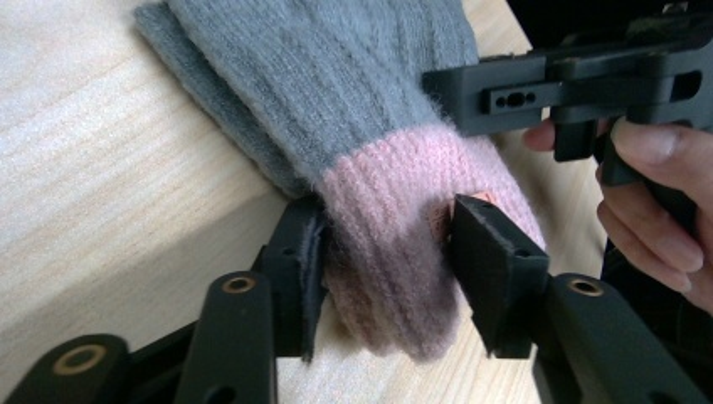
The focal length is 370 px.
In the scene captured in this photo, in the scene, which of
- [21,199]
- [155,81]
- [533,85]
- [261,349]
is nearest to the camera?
[261,349]

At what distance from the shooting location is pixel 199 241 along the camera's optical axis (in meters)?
0.092

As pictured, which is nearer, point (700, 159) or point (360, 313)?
point (360, 313)

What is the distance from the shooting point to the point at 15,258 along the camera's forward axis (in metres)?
0.071

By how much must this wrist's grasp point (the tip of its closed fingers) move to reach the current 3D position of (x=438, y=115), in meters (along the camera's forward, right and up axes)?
(0.009, 0.018, 0.037)

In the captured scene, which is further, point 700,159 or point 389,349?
point 700,159

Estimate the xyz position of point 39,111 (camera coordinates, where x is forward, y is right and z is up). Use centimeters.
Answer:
(7.9, -6.9, 2.0)

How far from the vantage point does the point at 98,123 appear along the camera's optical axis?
0.280 feet

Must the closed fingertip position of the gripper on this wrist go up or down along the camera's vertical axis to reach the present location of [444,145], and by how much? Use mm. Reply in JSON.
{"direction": "up", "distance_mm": 23}

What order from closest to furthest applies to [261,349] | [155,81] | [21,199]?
[261,349] < [21,199] < [155,81]

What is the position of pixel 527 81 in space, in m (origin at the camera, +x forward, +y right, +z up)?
(0.123, 0.058, 0.041)

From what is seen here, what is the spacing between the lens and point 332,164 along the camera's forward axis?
0.087m

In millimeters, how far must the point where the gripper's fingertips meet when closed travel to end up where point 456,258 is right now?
28

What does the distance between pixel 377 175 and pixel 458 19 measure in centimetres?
8.3

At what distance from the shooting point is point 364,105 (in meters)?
0.093

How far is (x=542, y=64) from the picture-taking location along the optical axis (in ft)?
0.401

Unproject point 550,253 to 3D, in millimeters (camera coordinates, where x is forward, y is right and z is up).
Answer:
(203, 108, -29)

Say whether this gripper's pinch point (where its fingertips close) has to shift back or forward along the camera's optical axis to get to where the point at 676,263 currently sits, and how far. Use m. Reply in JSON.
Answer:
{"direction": "forward", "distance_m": 0.049}

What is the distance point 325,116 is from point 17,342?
0.076m

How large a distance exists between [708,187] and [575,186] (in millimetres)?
122

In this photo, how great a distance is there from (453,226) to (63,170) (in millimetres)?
91

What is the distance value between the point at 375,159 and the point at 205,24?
0.168 ft

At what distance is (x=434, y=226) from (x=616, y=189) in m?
0.124

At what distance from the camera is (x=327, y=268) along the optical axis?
0.288ft

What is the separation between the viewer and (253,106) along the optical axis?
87 mm

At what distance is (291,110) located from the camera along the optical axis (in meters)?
0.087

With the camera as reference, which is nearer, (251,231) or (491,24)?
(251,231)
